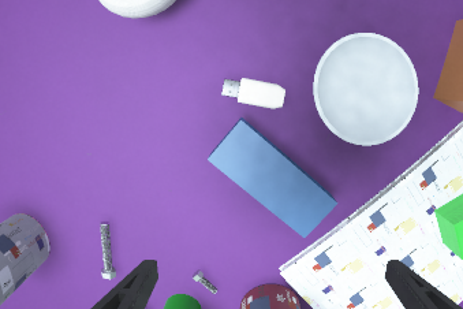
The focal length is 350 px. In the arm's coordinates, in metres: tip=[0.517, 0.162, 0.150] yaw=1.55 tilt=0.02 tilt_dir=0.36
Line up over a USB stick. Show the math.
USB stick: pixel (254, 92)
Going straight down, the gripper lands at: (260, 176)
Offset right in the picture ≈ -0.004 m
Offset up in the picture ≈ 0.059 m
Picture right, in the arm's axes = (cos(yaw), sin(yaw)) = (cos(1.55), sin(1.55)) = (0.021, 1.000)
Picture up, in the arm's axes = (-sin(yaw), cos(yaw)) = (-1.000, 0.021)
Move = offset right × picture right + offset up × picture up = -0.004 × (0.021, 1.000) + 0.059 × (-1.000, 0.021) = (-0.059, -0.003) m
Goal = tip + move = (0.517, 0.162) + (-0.059, -0.003) = (0.458, 0.159) m
Length of the move = √((-0.059)² + (-0.003)²) = 0.059 m
Lined up already (within 0.02 m)? 0.059 ≥ 0.02, so no
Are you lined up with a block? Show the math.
Block: pixel (272, 178)
Going straight down, the gripper lands at: (260, 176)
Offset right in the picture ≈ 0.009 m
Offset up in the picture ≈ -0.001 m
Picture right, in the arm's axes = (cos(yaw), sin(yaw)) = (cos(1.55), sin(1.55)) = (0.021, 1.000)
Picture up, in the arm's axes = (-sin(yaw), cos(yaw)) = (-1.000, 0.021)
Move = offset right × picture right + offset up × picture up = 0.009 × (0.021, 1.000) + (-0.001) × (-1.000, 0.021) = (0.001, 0.009) m
Goal = tip + move = (0.517, 0.162) + (0.001, 0.009) = (0.518, 0.171) m
Length of the move = √(0.001² + 0.009²) = 0.009 m
Lined up (within 0.02 m)? 0.009 < 0.02, so yes
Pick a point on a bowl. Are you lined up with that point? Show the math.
Bowl: pixel (365, 89)
Going straight down, the gripper lands at: (260, 176)
Offset right in the picture ≈ 0.079 m
Offset up in the picture ≈ 0.064 m
Picture right, in the arm's axes = (cos(yaw), sin(yaw)) = (cos(1.55), sin(1.55)) = (0.021, 1.000)
Picture up, in the arm's axes = (-sin(yaw), cos(yaw)) = (-1.000, 0.021)
Move = offset right × picture right + offset up × picture up = 0.079 × (0.021, 1.000) + 0.064 × (-1.000, 0.021) = (-0.062, 0.080) m
Goal = tip + move = (0.517, 0.162) + (-0.062, 0.080) = (0.455, 0.242) m
Length of the move = √((-0.062)² + 0.080²) = 0.101 m
Lined up (within 0.02 m)? 0.101 ≥ 0.02, so no
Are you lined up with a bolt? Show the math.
Bolt: pixel (204, 282)
Going straight down, the gripper lands at: (260, 176)
Offset right in the picture ≈ -0.044 m
Offset up in the picture ≈ -0.098 m
Picture right, in the arm's axes = (cos(yaw), sin(yaw)) = (cos(1.55), sin(1.55)) = (0.021, 1.000)
Picture up, in the arm's axes = (-sin(yaw), cos(yaw)) = (-1.000, 0.021)
Move = offset right × picture right + offset up × picture up = -0.044 × (0.021, 1.000) + (-0.098) × (-1.000, 0.021) = (0.097, -0.046) m
Goal = tip + move = (0.517, 0.162) + (0.097, -0.046) = (0.614, 0.116) m
Length of the move = √(0.097² + (-0.046)²) = 0.107 m
Lined up (within 0.02 m)? 0.107 ≥ 0.02, so no
